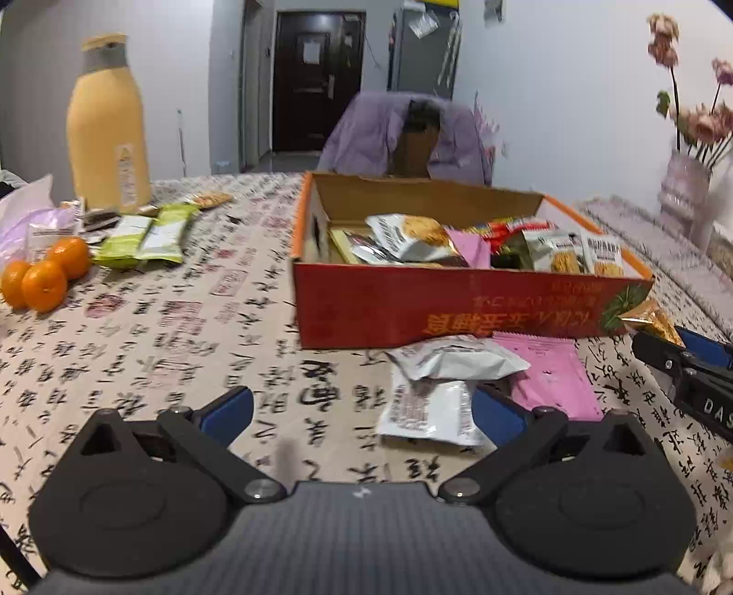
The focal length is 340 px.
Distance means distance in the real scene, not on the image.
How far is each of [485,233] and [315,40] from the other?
4.697m

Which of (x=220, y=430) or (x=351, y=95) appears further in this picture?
(x=351, y=95)

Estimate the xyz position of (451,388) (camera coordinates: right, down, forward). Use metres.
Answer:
(0.052, 0.050, 0.195)

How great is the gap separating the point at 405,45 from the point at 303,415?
3.143m

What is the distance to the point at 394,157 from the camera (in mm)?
1141

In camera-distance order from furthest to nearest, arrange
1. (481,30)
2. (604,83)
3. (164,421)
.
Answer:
(481,30) → (604,83) → (164,421)

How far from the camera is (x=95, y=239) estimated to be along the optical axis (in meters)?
0.326

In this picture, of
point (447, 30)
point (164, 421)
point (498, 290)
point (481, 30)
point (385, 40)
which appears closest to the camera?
point (164, 421)

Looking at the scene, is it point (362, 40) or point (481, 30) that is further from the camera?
point (362, 40)

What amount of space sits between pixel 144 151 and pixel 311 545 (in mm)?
601

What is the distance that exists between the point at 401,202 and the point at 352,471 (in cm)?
33.1

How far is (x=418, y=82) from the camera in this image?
2.512m

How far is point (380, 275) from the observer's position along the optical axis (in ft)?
0.673

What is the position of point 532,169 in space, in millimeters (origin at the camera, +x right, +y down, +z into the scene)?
(843, -675, 1462)

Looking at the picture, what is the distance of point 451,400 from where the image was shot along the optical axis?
0.620 feet

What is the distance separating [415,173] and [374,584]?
1.255 metres

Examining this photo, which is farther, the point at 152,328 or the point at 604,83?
the point at 604,83

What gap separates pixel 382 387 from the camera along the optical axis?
217 mm

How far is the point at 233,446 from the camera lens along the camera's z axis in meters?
0.170

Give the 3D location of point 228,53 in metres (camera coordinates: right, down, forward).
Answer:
(-1.184, -2.208, 2.232)

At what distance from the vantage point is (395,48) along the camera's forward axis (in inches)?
91.61

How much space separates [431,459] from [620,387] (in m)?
0.183

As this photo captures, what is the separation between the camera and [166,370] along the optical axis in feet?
0.683
